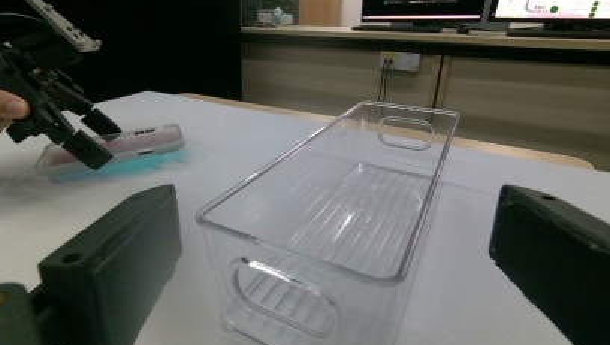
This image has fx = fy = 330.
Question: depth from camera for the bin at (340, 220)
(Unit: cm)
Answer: 28.0 cm.

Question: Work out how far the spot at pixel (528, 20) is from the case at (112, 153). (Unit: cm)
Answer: 174.9 cm.

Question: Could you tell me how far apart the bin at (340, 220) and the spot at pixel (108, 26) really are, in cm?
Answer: 101.2 cm.

